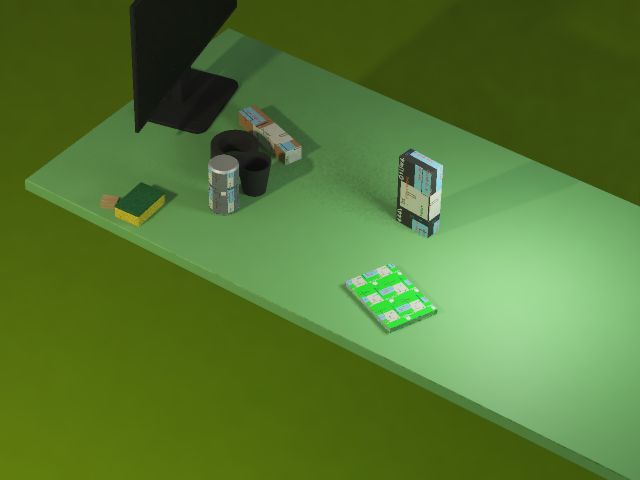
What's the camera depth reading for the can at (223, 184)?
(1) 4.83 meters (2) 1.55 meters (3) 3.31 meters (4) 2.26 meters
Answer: 1
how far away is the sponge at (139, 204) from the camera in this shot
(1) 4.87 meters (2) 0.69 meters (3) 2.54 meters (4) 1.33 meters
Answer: 1
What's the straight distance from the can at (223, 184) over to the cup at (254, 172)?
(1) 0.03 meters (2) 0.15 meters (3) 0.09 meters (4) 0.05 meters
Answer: 3
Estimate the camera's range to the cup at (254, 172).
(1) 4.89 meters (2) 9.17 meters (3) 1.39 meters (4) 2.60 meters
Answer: 1
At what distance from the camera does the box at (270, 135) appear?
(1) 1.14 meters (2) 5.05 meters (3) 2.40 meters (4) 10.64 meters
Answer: 2
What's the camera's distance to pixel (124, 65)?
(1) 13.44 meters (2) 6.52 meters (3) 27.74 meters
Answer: 2
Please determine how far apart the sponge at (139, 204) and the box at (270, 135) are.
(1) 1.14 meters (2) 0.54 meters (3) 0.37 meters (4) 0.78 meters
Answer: 3
